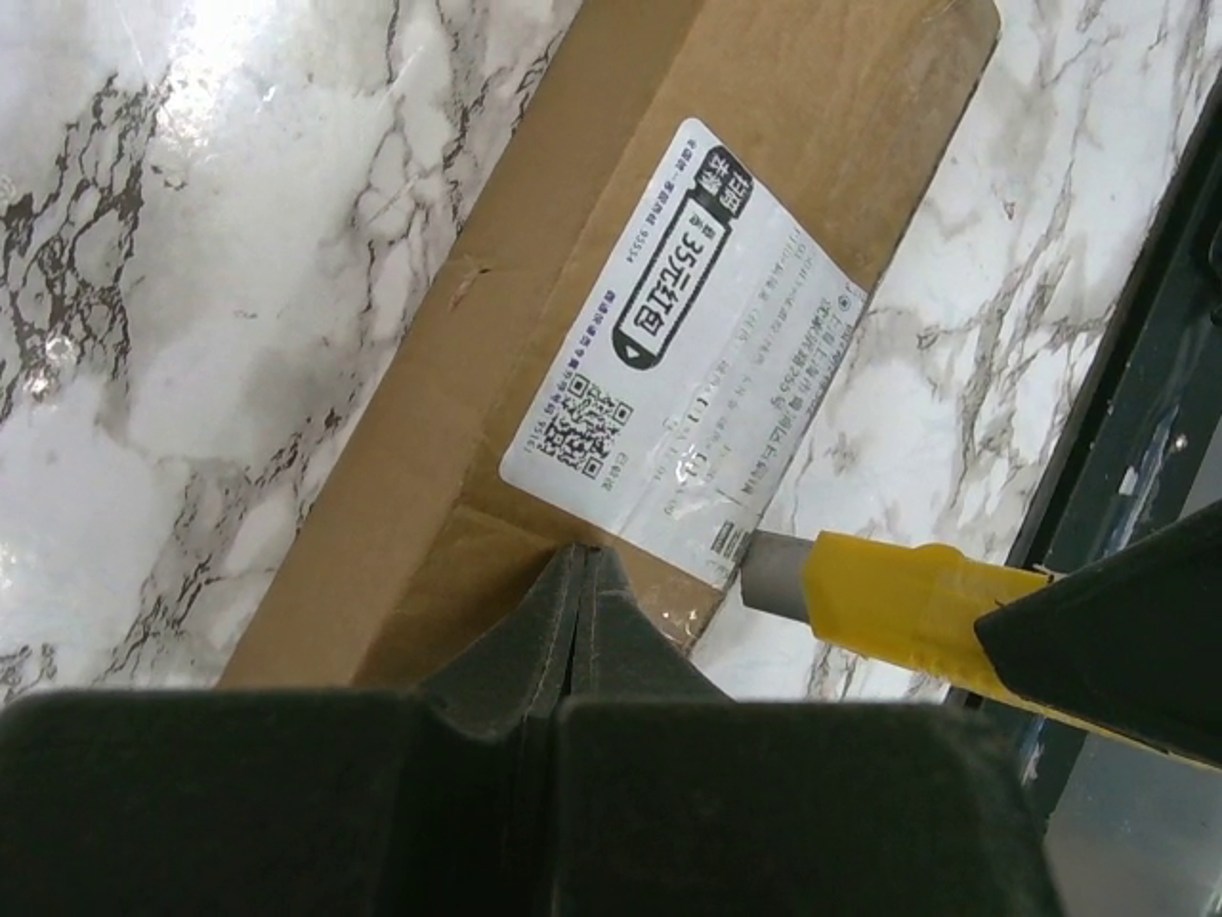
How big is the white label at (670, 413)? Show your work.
True size ~ 7.5 cm
Opposite edges: (609, 532), (779, 205)
Size in the image = sqrt((779 - 609)**2 + (532 - 205)**2) = 369 px
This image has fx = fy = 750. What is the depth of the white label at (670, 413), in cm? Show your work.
Depth = focal length * true size / size in the image = 750 * 7.5 / 369 = 15.2 cm
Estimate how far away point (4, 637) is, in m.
0.157
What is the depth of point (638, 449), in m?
0.149
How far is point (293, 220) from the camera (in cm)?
17.0
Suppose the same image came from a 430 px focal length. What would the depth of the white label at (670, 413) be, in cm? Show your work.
Depth = focal length * true size / size in the image = 430 * 7.5 / 369 = 8.7 cm
